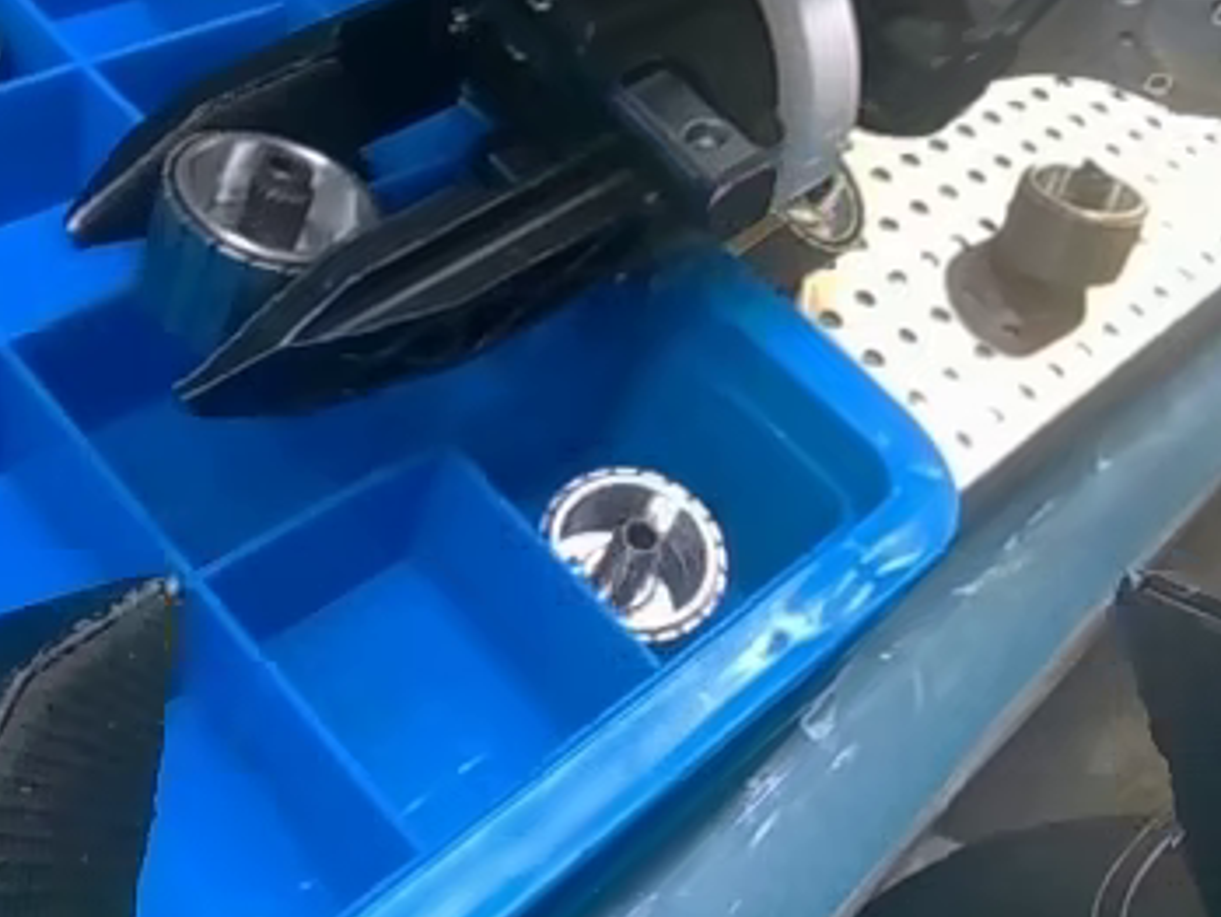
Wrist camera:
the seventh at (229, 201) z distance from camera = 20.6 cm
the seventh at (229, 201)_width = 3.5 cm
